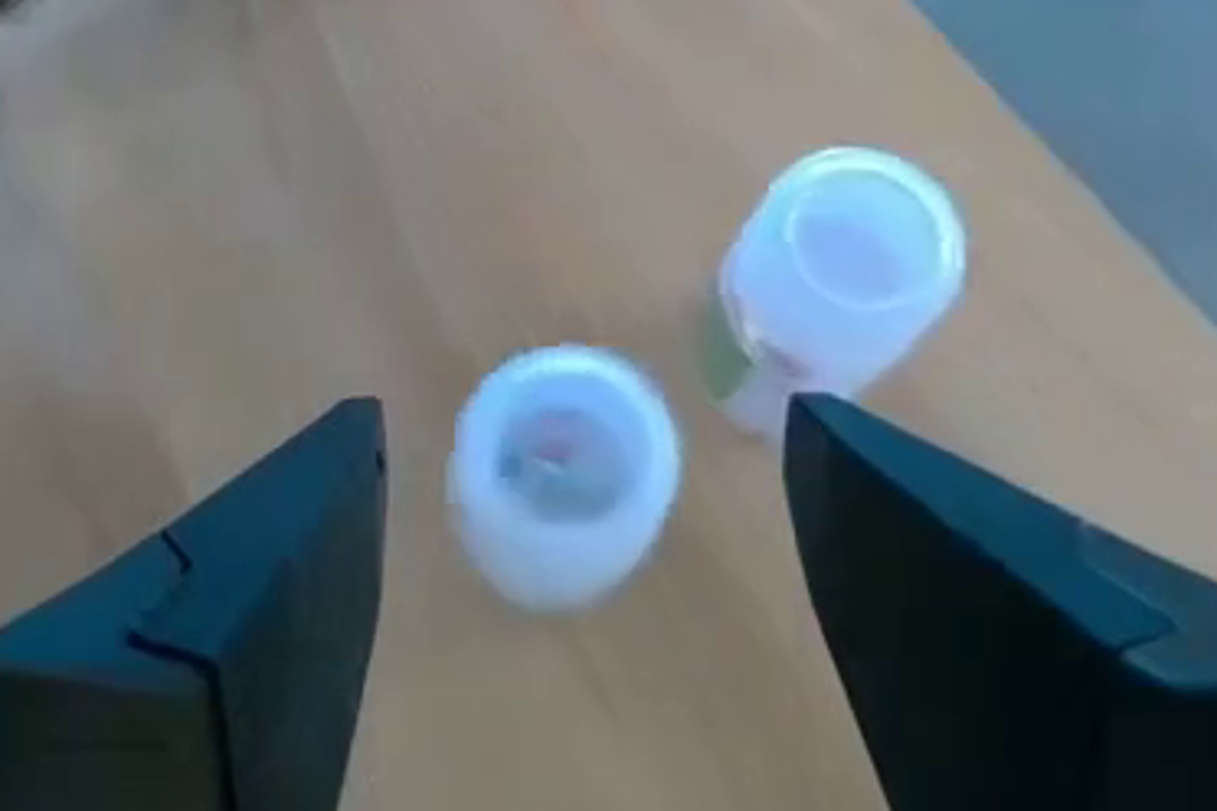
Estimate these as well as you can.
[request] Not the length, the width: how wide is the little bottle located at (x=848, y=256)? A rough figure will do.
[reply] I'd say 0.03 metres.
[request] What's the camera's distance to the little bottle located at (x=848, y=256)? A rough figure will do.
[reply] Depth: 0.16 metres.
